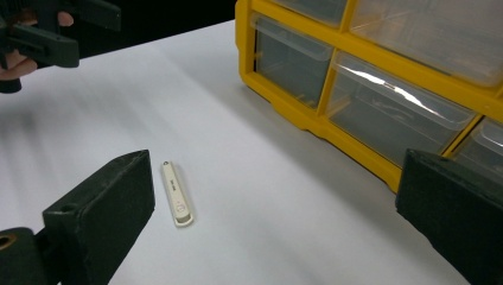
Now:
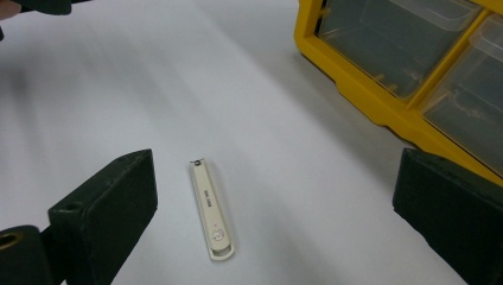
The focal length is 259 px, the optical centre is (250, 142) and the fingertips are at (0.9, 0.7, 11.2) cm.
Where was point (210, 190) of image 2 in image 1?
[175, 180]
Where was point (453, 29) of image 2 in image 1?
[323, 59]
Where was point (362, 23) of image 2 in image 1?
[289, 61]
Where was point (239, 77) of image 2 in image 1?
[198, 105]
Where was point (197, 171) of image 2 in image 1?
[165, 168]
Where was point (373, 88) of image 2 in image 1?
[295, 104]
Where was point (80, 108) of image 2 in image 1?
[76, 135]
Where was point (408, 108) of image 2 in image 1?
[317, 115]
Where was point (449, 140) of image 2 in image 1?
[347, 134]
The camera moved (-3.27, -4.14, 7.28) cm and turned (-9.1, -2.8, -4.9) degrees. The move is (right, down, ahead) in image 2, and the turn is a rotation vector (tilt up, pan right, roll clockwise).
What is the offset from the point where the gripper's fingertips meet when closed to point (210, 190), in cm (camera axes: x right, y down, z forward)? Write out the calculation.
Same point in image 1: (175, 180)
Lens distortion: small
Without the rotation = (175, 180) rotated by (9.1, 2.8, 4.9) degrees = (188, 133)
Disparity in y = 133 - 190 = -57 px
Pixels from centre = 133 - 142 = -9 px
Depth = (focal length * move down - pixels from centre * move ahead) / disparity = (259 * (-4.14) - (-9) * 7.28) / (-57) = (-1072.26 - (-65.52)) / (-57) = -1006.74 / (-57) = 17.7 cm
Right of the camera = (x - centre x) * depth / focal length = (210 - 250) * 17.7 / 259 = -2.7 cm
Down from the camera = (y - centre y) * depth / focal length = (190 - 142) * 17.7 / 259 = 3.3 cm
Offset = (right, down, depth) - fingertips = (-2.7, 3.3, 17.7) - (0.9, 0.7, 11.2) = (-3.6, 2.6, 6.5) cm
Between the fingers? no
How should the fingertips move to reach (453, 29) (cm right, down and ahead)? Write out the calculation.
Same point in image 1: (323, 59)
Lens distortion: small
Without the rotation = (323, 59) rotated by (9.1, 2.8, 4.9) degrees = (352, 17)
Disparity in x = 352 - 453 = -101 px
Pixels from centre = 352 - 250 = 102 px
Depth = (focal length * move right - pixels from centre * move ahead) / disparity = (259 * (-3.27) - 102 * 7.28) / (-101) = (-846.93 - 742.56) / (-101) = -1589.49 / (-101) = 15.7 cm
Right of the camera ~ 12.5 cm
Down from the camera ~ -6.9 cm
Offset = (right, down, depth) - fingertips = (12.5, -6.9, 15.7) - (0.9, 0.7, 11.2) = (11.6, -7.6, 4.5) cm
Between the fingers? no
